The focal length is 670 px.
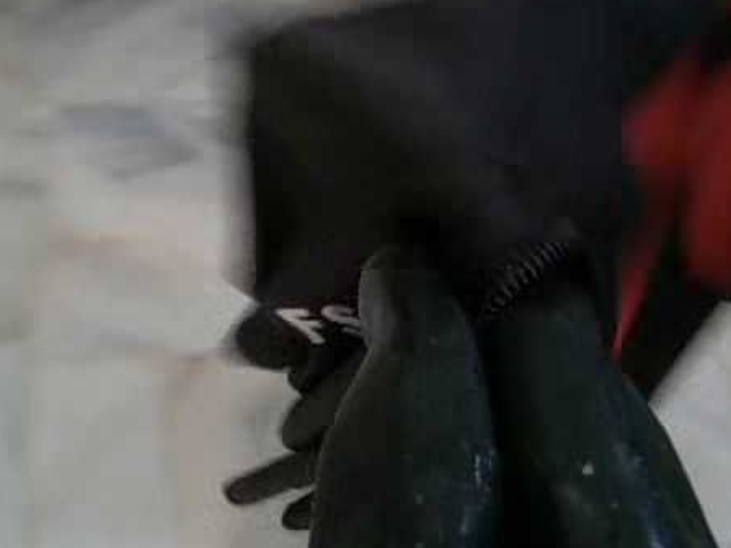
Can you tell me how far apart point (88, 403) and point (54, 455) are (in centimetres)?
6.5

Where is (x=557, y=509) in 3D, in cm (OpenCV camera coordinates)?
(1.6, 2.0, 5.6)

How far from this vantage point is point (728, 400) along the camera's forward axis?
0.848 metres

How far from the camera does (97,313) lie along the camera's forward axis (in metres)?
0.828

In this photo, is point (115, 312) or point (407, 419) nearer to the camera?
point (407, 419)

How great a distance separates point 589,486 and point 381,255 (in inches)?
1.50

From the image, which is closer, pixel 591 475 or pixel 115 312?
pixel 591 475

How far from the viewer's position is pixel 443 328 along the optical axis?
0.069m

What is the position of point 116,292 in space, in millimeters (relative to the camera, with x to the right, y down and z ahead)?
(-304, 22, 835)

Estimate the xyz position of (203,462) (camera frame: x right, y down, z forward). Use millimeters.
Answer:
(-186, 216, 787)

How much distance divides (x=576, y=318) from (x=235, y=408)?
0.775 m

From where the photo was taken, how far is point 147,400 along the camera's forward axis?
0.805 m

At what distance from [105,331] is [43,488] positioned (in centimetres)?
18.2

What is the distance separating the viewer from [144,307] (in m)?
0.832

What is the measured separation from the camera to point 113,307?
2.725ft

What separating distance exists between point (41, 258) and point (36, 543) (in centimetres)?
32.7

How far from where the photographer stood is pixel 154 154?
0.889m

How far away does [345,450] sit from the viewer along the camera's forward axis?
6.2 centimetres

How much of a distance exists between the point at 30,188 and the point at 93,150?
0.294 ft

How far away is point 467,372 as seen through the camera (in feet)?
0.212
